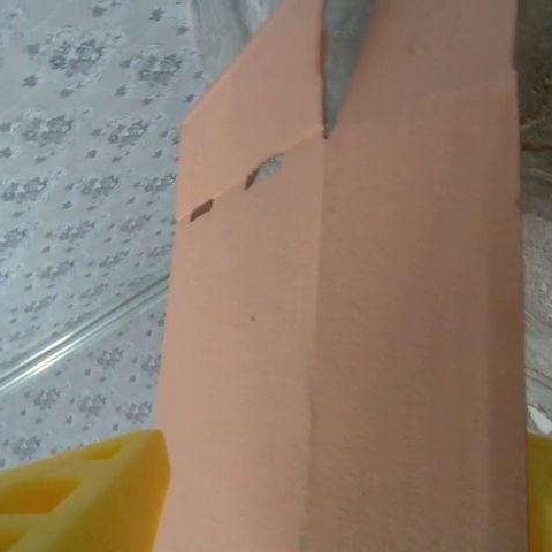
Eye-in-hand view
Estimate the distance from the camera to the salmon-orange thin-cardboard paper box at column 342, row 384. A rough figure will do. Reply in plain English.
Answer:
9 cm from the camera.
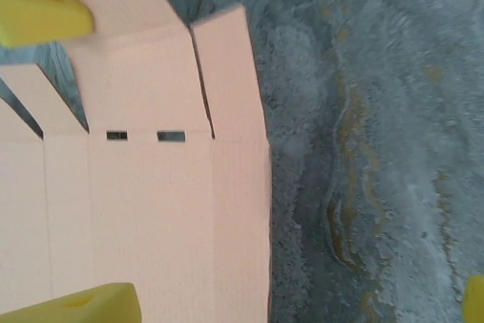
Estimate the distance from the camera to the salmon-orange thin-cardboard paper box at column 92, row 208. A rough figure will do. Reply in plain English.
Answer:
20 cm from the camera.
